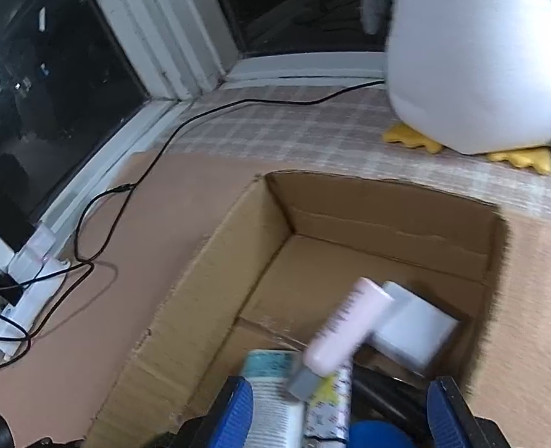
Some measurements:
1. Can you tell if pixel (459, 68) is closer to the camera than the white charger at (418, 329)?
no
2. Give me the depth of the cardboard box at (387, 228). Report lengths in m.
0.236 m from the camera.
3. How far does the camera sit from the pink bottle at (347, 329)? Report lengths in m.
It's about 0.180 m away.
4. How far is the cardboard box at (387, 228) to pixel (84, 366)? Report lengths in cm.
Looks like 27.7 cm.
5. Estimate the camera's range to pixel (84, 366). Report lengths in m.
I'd estimate 0.294 m.
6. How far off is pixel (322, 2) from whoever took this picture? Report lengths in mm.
Its depth is about 422 mm.
